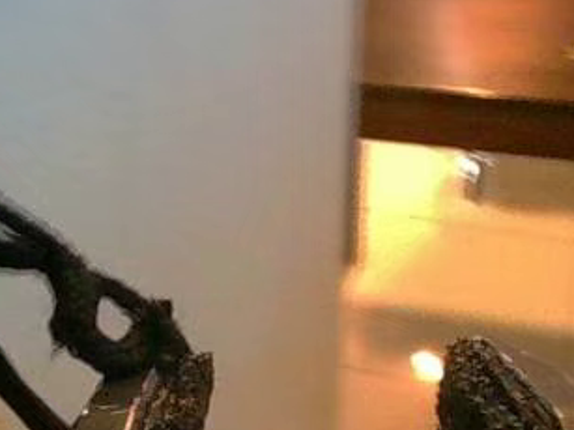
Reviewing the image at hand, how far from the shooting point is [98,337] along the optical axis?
0.11 meters

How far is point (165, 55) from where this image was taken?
9.46 inches

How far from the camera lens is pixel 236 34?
29.1cm

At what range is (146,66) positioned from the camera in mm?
231

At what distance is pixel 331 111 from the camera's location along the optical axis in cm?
43.0

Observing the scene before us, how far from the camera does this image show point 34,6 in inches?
6.84

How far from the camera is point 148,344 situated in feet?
0.33

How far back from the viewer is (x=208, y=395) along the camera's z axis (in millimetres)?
108
